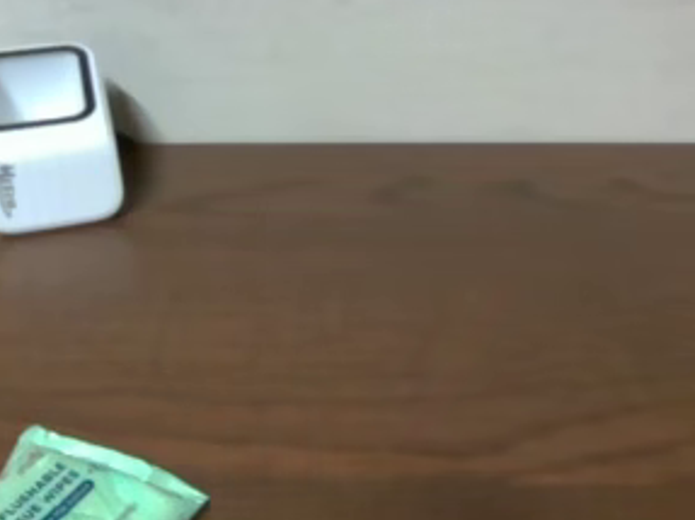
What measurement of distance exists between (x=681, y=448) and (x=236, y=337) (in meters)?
0.215

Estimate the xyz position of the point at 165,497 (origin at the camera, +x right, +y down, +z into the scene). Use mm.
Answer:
(-68, 89, 295)

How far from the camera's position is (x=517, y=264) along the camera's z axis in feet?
1.494

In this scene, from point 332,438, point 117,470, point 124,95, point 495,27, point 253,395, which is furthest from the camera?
point 124,95

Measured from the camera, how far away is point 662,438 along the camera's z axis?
1.098 ft

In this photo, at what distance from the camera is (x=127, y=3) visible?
56.2 centimetres

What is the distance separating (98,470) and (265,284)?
0.170m

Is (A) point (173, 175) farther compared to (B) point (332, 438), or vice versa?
(A) point (173, 175)

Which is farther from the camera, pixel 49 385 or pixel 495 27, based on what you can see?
pixel 495 27

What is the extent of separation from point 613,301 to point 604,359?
5.3cm

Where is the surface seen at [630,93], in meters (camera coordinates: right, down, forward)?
(0.209, -0.123, 0.575)

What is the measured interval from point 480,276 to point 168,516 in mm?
227

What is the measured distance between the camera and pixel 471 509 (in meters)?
0.306

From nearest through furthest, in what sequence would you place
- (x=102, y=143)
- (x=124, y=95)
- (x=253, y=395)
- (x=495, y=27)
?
(x=253, y=395) → (x=102, y=143) → (x=495, y=27) → (x=124, y=95)

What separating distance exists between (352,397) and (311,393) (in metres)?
0.019

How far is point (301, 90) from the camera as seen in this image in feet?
1.931

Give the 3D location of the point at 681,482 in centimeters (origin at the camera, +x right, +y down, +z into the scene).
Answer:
(13.5, 9.0, 31.3)

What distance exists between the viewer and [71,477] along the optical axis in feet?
0.950

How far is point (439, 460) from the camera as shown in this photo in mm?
327

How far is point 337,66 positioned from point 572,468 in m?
0.356

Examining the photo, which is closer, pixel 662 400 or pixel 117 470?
pixel 117 470

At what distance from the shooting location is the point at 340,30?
56.3 cm

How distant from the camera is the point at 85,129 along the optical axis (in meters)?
0.485
